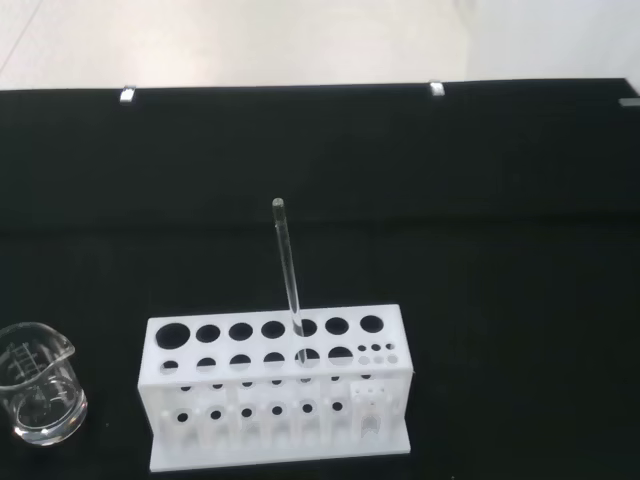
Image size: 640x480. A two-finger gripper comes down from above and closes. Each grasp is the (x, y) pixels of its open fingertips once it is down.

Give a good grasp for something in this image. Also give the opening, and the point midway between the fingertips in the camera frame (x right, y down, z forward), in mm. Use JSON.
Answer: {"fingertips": [[269, 219], [270, 248]], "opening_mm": 30, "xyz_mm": [-38, -5, 446]}

